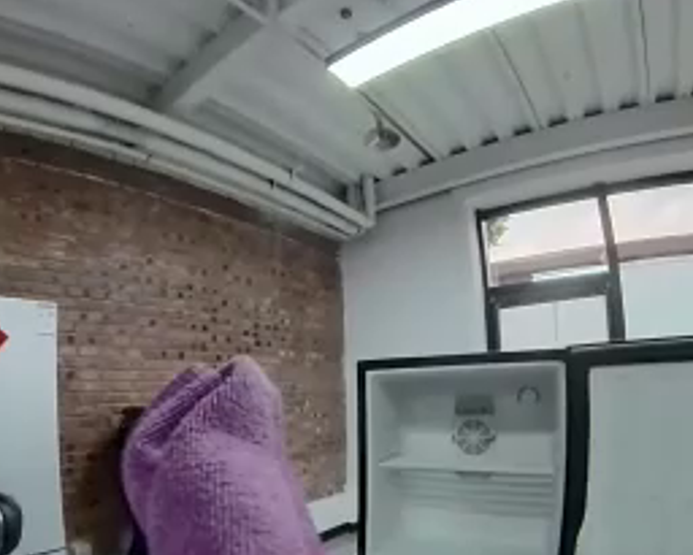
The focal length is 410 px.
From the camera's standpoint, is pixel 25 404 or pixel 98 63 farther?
pixel 98 63

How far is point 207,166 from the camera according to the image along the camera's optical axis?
2.187m

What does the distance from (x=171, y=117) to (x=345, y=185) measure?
5.205ft

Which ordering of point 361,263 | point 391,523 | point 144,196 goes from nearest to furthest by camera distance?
point 391,523, point 144,196, point 361,263

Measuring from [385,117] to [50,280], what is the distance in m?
2.077

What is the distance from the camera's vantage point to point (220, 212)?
2532 mm

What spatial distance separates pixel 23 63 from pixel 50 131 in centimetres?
42.7

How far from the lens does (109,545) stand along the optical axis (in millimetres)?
1395

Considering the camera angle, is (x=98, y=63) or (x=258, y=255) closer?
(x=98, y=63)

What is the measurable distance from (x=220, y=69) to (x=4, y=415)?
1652 mm

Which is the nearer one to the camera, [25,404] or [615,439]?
[615,439]

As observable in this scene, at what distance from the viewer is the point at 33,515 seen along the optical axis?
0.815 m

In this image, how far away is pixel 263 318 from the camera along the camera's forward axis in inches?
103.66

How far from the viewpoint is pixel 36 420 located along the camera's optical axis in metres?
0.919

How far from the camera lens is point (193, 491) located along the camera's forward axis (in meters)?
0.077

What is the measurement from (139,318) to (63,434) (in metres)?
0.702

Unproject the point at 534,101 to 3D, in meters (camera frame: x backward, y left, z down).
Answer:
(-2.473, -1.114, -1.063)

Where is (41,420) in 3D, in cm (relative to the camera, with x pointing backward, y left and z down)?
(-93.3, 89.1, 37.9)

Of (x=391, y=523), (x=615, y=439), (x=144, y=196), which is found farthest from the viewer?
(x=144, y=196)

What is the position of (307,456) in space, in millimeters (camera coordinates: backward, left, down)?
(-2701, 245, 1248)

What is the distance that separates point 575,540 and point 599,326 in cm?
249.0

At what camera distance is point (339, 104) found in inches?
96.43

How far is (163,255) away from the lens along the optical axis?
6.916 ft
